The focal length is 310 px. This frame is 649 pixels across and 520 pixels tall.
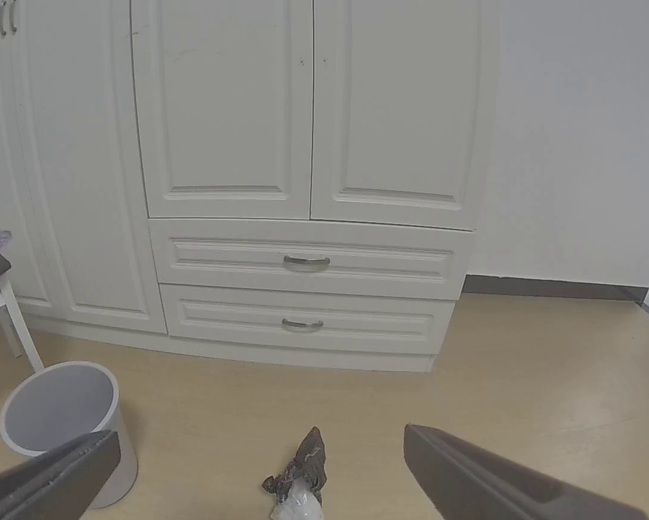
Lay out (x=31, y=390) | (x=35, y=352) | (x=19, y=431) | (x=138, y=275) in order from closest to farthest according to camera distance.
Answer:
1. (x=19, y=431)
2. (x=31, y=390)
3. (x=35, y=352)
4. (x=138, y=275)

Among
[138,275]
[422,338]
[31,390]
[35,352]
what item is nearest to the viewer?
[31,390]

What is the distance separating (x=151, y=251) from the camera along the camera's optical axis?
717 mm

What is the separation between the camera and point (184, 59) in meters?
0.550

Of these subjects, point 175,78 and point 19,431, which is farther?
point 175,78

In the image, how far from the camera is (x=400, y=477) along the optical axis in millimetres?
587

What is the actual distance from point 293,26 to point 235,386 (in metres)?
0.874

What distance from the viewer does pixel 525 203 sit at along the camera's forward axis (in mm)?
1279

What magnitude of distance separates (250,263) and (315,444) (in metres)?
0.435

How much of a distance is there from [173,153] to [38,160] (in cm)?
42.6

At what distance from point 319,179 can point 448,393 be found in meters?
0.686

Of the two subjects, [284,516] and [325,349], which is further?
[325,349]

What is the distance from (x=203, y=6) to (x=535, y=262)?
1613 millimetres

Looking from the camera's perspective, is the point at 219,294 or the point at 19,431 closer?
the point at 19,431

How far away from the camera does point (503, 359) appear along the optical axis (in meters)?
1.004

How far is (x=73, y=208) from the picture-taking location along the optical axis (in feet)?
2.155

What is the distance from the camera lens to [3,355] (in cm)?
67.4

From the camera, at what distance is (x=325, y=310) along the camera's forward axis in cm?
80.1

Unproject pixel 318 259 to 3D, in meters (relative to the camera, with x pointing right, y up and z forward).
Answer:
(-0.012, 0.002, 0.732)

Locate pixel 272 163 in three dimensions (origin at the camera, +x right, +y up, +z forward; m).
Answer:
(-0.108, 0.210, 0.656)

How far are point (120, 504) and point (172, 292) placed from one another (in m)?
0.538

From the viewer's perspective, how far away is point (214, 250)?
722mm

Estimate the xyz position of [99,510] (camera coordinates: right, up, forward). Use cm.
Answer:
(-41.7, -49.7, 38.6)
